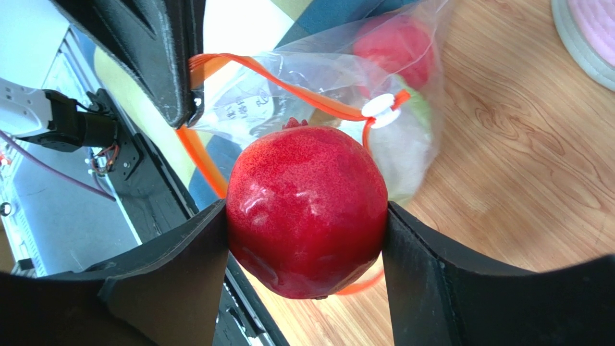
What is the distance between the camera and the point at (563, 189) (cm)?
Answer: The point at (563, 189) sits about 27 cm away.
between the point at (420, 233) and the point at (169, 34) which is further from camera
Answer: That's the point at (169, 34).
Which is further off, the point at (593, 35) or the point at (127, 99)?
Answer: The point at (127, 99).
